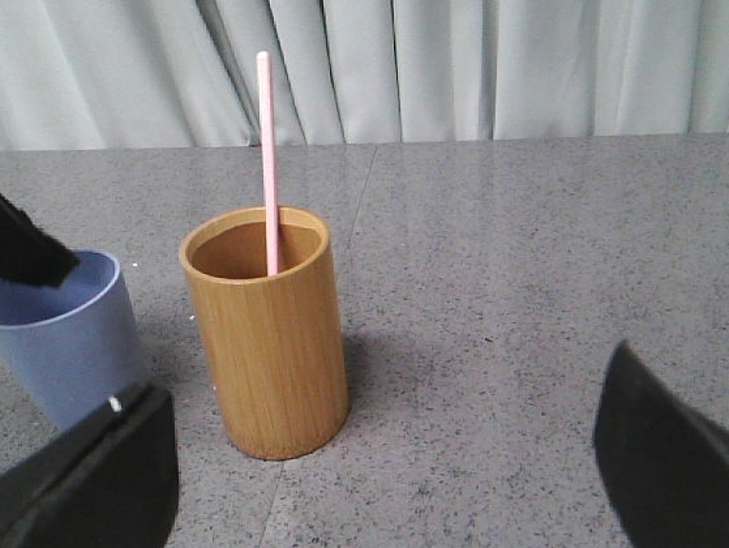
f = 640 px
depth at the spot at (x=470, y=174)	684 millimetres.
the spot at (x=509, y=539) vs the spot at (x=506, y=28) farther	The spot at (x=506, y=28).
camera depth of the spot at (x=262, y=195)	686 millimetres.
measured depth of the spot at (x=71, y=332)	355 millimetres.
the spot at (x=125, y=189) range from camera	724 millimetres.
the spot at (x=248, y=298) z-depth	322 millimetres.
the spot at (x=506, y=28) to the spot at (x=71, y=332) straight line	539 millimetres.
